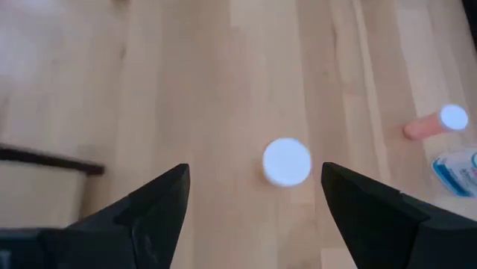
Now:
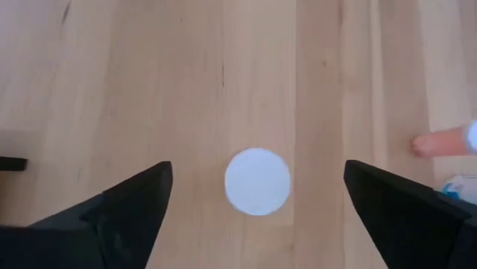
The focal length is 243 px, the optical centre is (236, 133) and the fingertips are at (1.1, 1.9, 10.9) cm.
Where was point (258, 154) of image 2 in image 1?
[286, 142]
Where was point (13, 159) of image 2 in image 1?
[94, 166]
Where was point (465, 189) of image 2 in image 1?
[449, 160]
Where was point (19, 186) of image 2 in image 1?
[100, 187]
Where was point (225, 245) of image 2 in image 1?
[263, 221]
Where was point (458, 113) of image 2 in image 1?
[440, 101]
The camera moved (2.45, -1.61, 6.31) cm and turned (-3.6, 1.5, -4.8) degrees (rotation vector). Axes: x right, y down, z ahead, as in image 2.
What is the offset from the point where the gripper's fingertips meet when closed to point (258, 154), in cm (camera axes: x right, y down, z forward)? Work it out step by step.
In image 1: (286, 142)
Lens distortion: small
Corrected for the turn = (286, 142) rotated by (3.6, -1.5, 4.8) degrees = (279, 131)
Disparity in y = 131 - 154 = -23 px
Pixels from centre = 131 - 133 = -2 px
Depth = (focal length · move down - pixels from centre · move ahead) / disparity = (243 · (-1.61) - (-2) · 6.31) / (-23) = (-391.23 - (-12.62)) / (-23) = -378.61 / (-23) = 16.5 cm
Right of the camera = (x - centre x) · depth / focal length = (258 - 236) · 16.5 / 243 = 1.5 cm
Down from the camera = (y - centre y) · depth / focal length = (154 - 133) · 16.5 / 243 = 1.4 cm
Offset = (right, down, depth) - fingertips = (1.5, 1.4, 16.5) - (1.1, 1.9, 10.9) = (0.4, -0.5, 5.6) cm
Between the fingers? no
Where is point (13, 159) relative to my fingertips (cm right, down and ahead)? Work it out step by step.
In image 1: (94, 166)
Lens distortion: small
Corrected for the turn = (94, 166) rotated by (3.6, -1.5, 4.8) degrees = (84, 139)
Disparity in x = 84 - 13 = 71 px
Pixels from centre = 84 - 236 = -152 px
Depth = (focal length · move right - pixels from centre · move ahead) / disparity = (243 · 2.45 - (-152) · 6.31) / 71 = (595.35 - (-959.12)) / 71 = 1554.47 / 71 = 21.9 cm
Right of the camera ≈ -20.5 cm
Down from the camera ≈ 2.4 cm
Offset = (right, down, depth) - fingertips = (-20.5, 2.4, 21.9) - (1.1, 1.9, 10.9) = (-21.6, 0.5, 11.0) cm
Between the fingers? no
